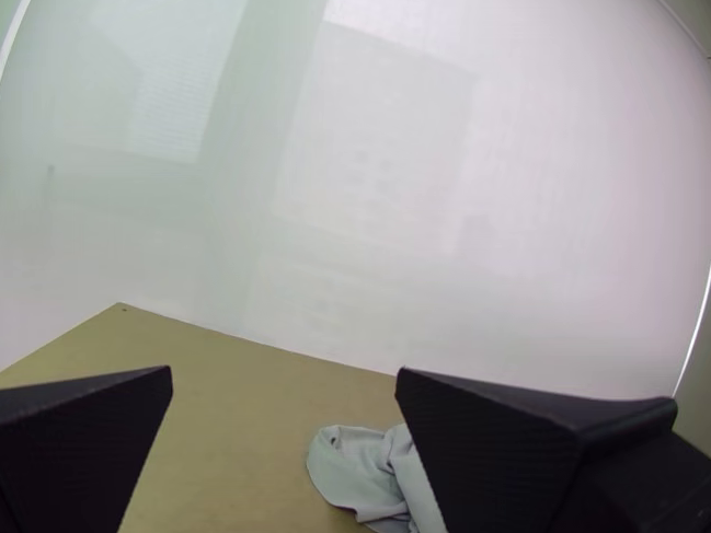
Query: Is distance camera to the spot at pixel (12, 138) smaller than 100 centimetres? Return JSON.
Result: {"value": true}
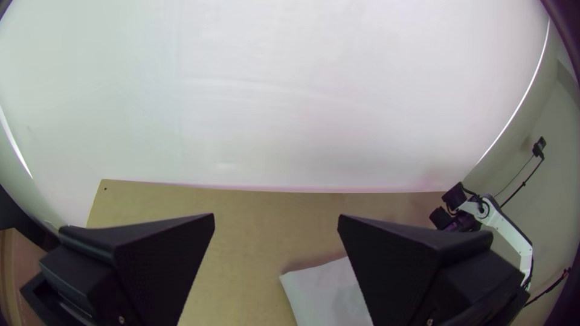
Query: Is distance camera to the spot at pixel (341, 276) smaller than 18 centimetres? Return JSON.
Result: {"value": false}
